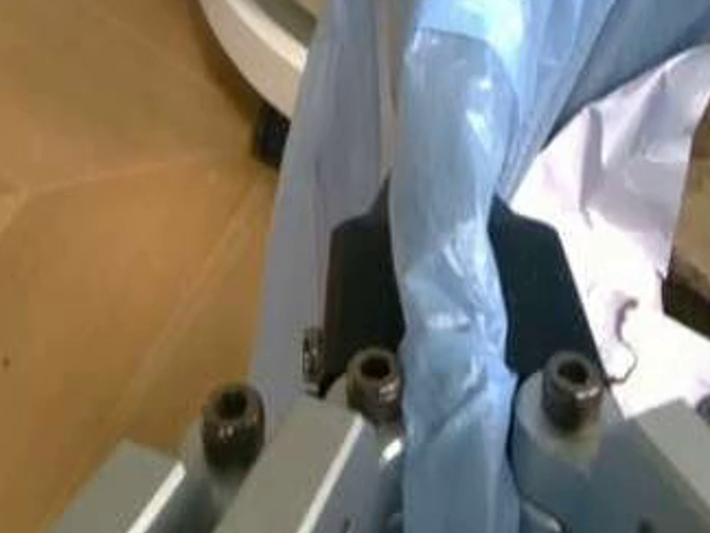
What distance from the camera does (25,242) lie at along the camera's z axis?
1.721 ft

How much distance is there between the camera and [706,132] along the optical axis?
0.680 feet

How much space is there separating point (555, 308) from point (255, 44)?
419mm

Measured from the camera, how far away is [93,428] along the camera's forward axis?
0.48 meters

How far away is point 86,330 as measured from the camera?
0.50m

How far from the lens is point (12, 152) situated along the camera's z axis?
55.3cm

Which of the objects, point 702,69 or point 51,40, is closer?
point 702,69

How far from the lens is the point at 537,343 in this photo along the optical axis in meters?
0.10

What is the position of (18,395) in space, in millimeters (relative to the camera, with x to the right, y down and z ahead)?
(-221, 63, 479)

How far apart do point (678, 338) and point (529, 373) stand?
0.12 metres

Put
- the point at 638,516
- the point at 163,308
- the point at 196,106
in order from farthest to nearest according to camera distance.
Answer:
the point at 196,106 > the point at 163,308 > the point at 638,516

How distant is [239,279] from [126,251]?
3.36 inches

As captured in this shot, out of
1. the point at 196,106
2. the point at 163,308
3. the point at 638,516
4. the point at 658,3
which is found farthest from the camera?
the point at 196,106

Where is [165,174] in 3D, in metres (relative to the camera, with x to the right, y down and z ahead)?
(-0.148, -0.055, 0.559)

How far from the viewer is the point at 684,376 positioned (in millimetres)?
191

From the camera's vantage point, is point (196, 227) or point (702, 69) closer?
point (702, 69)

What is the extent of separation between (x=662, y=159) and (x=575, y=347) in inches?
4.67

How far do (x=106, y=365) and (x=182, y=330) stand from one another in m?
0.05

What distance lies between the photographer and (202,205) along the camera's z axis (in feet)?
1.81

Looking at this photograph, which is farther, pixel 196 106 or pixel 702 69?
pixel 196 106

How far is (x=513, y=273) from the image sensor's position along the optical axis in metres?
0.11

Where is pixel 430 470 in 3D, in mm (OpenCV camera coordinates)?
(10, 19, 90)
